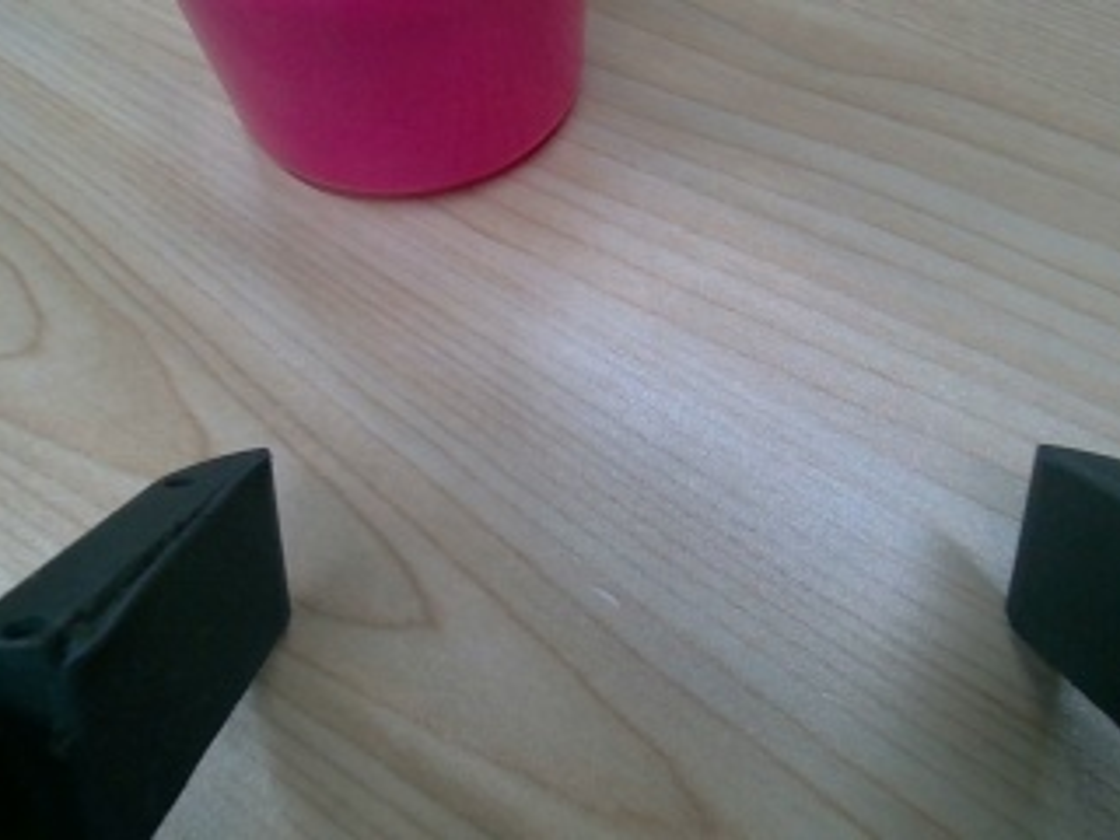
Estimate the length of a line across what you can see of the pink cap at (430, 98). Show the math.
Physical span ≈ 5.4 cm
Opposite edges: (232, 98), (572, 98)
Span in pixels = 572 - 232 = 340 px
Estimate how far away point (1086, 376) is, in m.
0.11
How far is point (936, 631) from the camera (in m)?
0.10
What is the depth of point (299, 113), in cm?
11.2
